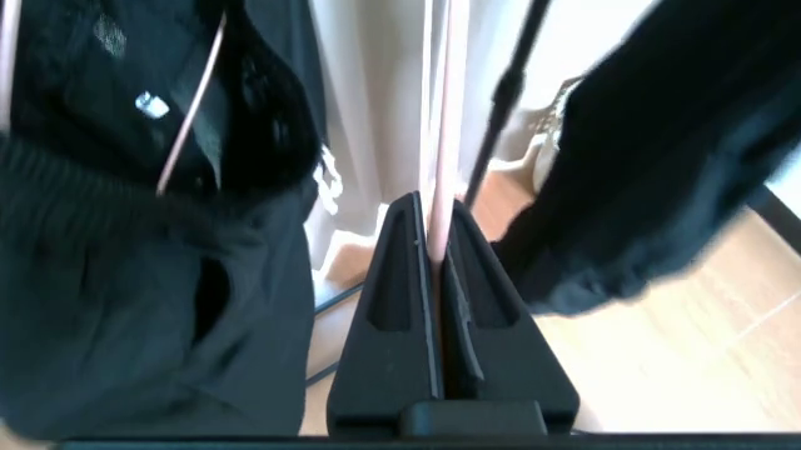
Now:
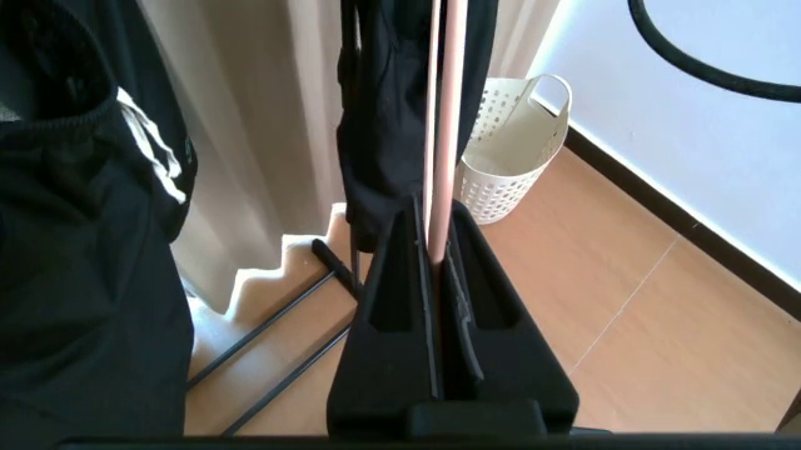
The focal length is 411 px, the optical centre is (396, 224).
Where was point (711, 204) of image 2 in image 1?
out of view
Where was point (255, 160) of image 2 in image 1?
[372, 139]
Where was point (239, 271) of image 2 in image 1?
[335, 233]
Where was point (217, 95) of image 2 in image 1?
[353, 81]
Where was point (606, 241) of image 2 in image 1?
[720, 264]
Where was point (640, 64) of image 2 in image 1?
out of view
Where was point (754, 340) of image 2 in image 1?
out of view
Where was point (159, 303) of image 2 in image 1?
[295, 294]
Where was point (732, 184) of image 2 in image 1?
out of view
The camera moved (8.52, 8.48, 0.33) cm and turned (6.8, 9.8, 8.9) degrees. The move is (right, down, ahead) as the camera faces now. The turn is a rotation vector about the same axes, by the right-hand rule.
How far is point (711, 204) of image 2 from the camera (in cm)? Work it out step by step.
In image 1: out of view, so can't triangulate
Depth by eye ≈ 131.8 cm
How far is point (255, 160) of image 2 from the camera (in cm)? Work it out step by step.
In image 1: (372, 139)
Lens distortion: small
Without the rotation = (372, 139) rotated by (-6.8, -9.8, -8.9) degrees = (292, 197)
Disparity in x = 292 − 255 = 37 px
Pixels from centre = 292 − 396 = -104 px
Depth = (focal length × move right − pixels from centre × move ahead) ÷ disparity = (411 × 8.52 − (-104) × 0.33) ÷ 37 = (3501.72 − (-34.32)) ÷ 37 = 3536.04 ÷ 37 = 95.6 cm
